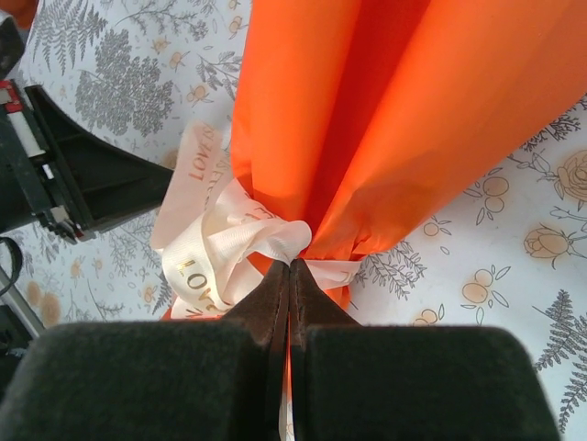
Taking depth into account, what's the distance between the point at (461, 211) and the point at (237, 50)? -> roughly 21.4 cm
Where along the depth axis is the point at (554, 381), counting from the camera? -> roughly 18.5 cm
Please estimate how far the point at (406, 88) lies from the point at (554, 381). -> roughly 16.8 cm
How far into the scene is the point at (461, 211), counting from the camera? -> roughly 20.9 cm
